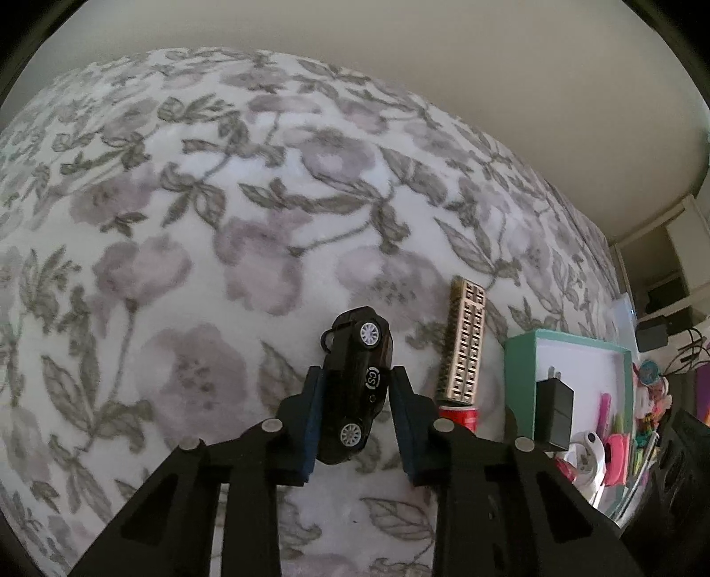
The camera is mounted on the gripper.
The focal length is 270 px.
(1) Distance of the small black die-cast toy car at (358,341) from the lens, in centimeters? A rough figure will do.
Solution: 11 centimeters.
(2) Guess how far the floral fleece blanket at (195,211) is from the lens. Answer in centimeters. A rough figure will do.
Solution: 14 centimeters.
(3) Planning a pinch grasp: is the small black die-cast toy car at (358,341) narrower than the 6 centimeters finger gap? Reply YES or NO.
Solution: YES.
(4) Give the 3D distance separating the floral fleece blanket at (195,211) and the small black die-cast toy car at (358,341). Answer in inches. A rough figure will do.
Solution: 5 inches.
